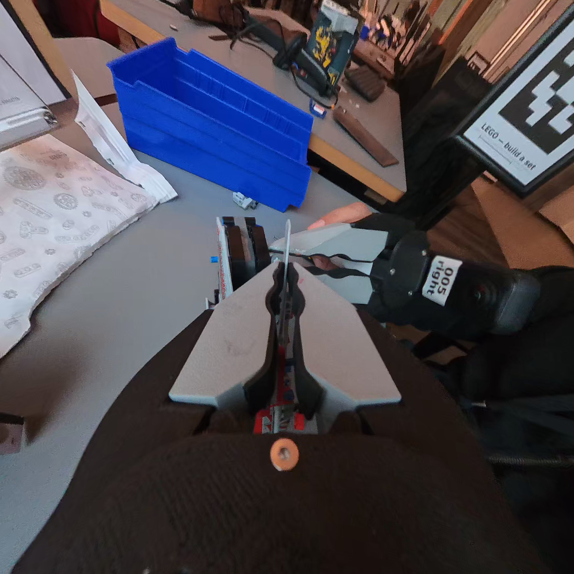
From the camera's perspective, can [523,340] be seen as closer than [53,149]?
No

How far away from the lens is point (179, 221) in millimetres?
338

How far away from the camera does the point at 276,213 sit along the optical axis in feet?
1.435

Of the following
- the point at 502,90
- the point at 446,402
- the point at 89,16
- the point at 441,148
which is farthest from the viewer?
the point at 89,16

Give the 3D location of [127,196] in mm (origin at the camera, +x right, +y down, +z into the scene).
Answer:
(-205, -116, 308)

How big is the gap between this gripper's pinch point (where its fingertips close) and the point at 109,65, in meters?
0.357

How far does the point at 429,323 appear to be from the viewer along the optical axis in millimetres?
395

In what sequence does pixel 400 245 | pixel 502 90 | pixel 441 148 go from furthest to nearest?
pixel 441 148 → pixel 502 90 → pixel 400 245

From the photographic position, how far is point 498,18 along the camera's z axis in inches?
120.06

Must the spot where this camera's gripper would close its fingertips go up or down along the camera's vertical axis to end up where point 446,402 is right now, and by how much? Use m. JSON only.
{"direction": "down", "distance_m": 0.045}

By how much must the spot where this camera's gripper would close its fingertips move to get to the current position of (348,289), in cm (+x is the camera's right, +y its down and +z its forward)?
(5.0, 1.7, 4.5)

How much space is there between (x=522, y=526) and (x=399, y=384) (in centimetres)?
36.9

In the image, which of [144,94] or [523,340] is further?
[523,340]

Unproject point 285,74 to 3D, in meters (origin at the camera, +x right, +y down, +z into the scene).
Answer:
(-0.005, -0.601, 0.683)

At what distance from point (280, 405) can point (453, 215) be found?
3709 mm

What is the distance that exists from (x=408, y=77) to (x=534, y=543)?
9.994 feet

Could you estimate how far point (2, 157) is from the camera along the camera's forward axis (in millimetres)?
247

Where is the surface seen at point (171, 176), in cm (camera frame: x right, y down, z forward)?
(-18.2, -17.5, 37.9)

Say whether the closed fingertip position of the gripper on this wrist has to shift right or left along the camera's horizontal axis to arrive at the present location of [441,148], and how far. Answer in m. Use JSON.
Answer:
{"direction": "right", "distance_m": 0.612}

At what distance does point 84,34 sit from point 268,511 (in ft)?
8.961

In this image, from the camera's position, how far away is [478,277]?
0.179 m

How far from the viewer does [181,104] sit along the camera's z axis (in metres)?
0.311

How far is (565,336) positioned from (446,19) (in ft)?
19.178

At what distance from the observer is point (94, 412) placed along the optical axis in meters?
0.195

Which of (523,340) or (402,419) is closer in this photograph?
(402,419)

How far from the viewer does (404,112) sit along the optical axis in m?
2.160
